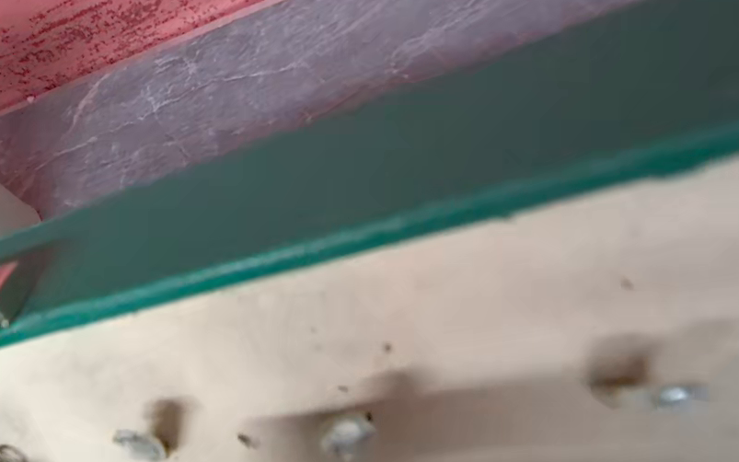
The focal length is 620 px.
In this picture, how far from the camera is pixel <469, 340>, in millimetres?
101
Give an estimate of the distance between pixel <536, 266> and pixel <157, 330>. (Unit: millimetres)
58
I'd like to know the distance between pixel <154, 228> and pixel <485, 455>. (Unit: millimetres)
69
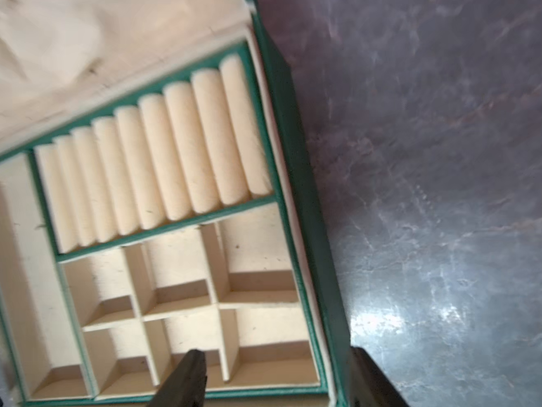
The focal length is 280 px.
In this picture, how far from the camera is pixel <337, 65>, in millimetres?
169
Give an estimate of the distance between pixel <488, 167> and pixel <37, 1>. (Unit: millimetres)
232
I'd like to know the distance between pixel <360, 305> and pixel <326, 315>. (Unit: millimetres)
62
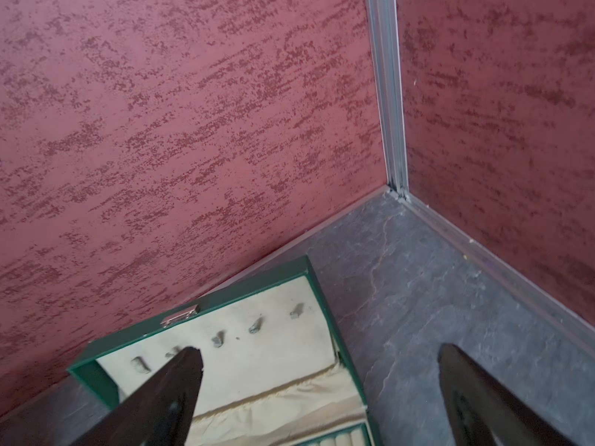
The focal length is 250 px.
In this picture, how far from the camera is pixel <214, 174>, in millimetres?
432
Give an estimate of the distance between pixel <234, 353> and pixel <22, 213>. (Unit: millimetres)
355
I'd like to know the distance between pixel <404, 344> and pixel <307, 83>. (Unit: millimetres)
398
